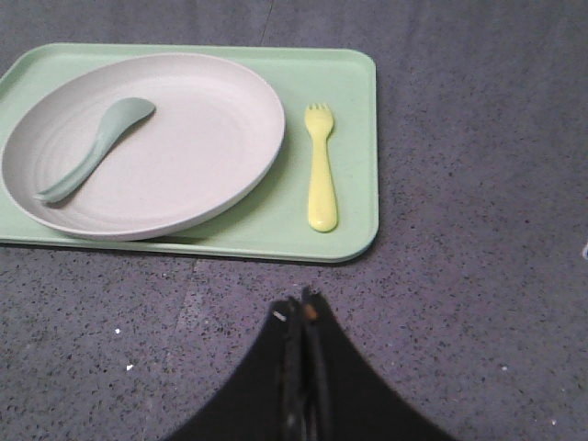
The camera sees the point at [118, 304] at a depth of 0.301 m.
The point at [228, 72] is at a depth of 0.436 m.
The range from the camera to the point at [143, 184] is 0.369 m.
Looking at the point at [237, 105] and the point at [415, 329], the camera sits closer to the point at [415, 329].
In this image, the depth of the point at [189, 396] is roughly 0.259 m.
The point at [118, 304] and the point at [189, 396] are 0.083 m apart.
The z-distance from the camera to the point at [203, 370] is 0.269 m.
